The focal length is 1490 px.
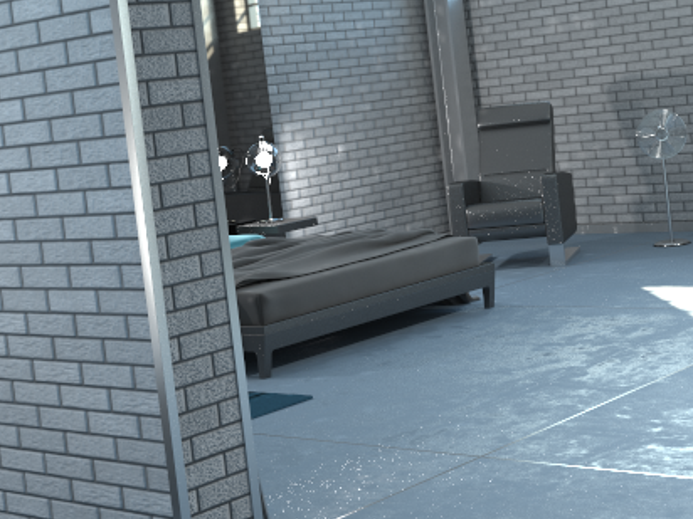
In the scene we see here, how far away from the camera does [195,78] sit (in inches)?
167

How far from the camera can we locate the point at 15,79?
172 inches

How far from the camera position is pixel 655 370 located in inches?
256

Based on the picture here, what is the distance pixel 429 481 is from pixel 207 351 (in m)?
1.21

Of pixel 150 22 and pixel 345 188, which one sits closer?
pixel 150 22

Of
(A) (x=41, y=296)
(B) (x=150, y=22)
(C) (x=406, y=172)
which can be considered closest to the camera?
(B) (x=150, y=22)

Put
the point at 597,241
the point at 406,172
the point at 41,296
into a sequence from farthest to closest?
the point at 406,172 > the point at 597,241 > the point at 41,296

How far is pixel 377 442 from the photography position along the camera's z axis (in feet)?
18.9

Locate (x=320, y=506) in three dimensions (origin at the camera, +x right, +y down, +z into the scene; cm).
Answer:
(-9, 81, 498)

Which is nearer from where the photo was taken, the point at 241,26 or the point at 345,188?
the point at 241,26

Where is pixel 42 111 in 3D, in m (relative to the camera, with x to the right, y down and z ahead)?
(-0.89, -0.43, 4.31)

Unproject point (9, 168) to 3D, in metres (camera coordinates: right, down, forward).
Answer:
(-1.02, -0.27, 4.46)

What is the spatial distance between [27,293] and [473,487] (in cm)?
161

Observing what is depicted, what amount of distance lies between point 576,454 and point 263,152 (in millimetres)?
5260

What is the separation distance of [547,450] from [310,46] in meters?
6.34

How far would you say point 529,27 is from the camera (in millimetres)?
11824

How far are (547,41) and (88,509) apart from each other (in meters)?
8.03

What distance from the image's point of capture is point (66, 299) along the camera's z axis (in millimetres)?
4379

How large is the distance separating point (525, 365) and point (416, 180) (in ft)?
17.5

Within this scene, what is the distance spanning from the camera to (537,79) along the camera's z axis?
467 inches

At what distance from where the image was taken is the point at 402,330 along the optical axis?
27.1ft

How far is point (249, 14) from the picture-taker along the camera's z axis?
34.4ft

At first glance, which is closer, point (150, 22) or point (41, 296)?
point (150, 22)
